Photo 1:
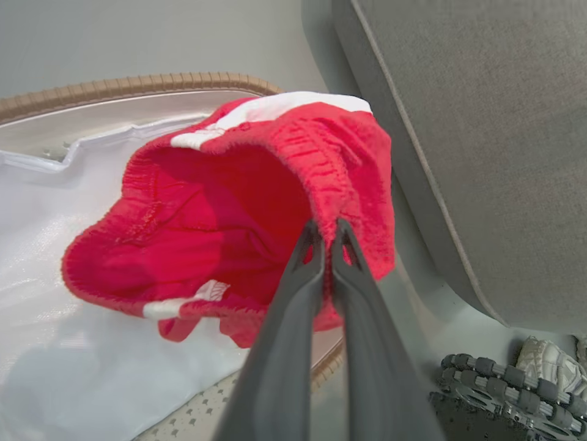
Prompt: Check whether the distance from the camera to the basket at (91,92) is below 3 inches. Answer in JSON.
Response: {"estimate": false}

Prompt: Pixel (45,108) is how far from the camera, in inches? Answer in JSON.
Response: {"estimate_in": 6.9}

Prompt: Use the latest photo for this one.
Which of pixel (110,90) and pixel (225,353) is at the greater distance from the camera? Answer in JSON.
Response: {"estimate": "pixel (225,353)"}

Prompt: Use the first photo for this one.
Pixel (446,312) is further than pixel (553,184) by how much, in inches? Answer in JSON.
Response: {"estimate_in": 9.7}

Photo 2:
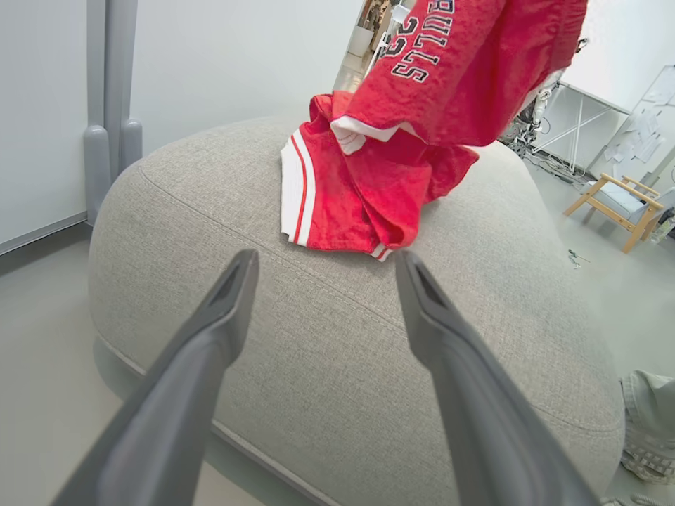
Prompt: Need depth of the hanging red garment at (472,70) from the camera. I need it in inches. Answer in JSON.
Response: {"estimate_in": 10.3}

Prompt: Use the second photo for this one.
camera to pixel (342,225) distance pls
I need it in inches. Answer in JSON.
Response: {"estimate_in": 11.2}

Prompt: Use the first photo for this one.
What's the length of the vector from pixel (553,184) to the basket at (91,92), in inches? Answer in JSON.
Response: {"estimate_in": 14.5}

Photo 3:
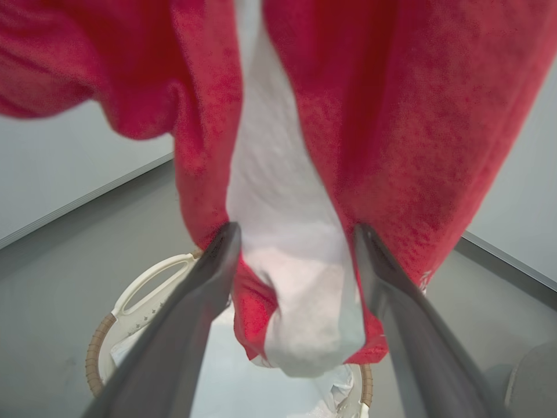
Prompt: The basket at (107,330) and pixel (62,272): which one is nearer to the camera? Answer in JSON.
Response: {"estimate": "basket at (107,330)"}

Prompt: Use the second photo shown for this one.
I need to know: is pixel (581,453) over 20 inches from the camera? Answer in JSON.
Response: {"estimate": false}

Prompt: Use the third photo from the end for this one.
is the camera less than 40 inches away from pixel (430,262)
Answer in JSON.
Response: {"estimate": true}

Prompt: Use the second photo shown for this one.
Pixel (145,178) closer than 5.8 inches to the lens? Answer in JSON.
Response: {"estimate": false}

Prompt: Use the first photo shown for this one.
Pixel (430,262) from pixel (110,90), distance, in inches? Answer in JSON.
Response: {"estimate_in": 19.5}

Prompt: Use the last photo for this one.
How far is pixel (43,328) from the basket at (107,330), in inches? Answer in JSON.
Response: {"estimate_in": 8.8}

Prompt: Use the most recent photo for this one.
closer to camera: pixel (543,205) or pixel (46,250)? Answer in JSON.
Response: {"estimate": "pixel (543,205)"}

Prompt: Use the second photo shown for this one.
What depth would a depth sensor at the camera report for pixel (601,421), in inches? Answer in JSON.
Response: {"estimate_in": 11.1}

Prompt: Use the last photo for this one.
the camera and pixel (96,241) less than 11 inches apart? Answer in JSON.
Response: {"estimate": false}

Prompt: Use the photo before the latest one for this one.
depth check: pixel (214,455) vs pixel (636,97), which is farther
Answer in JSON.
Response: {"estimate": "pixel (636,97)"}

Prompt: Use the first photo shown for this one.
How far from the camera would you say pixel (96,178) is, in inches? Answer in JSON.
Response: {"estimate_in": 9.4}

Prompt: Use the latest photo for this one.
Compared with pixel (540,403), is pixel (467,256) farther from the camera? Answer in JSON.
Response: {"estimate": true}

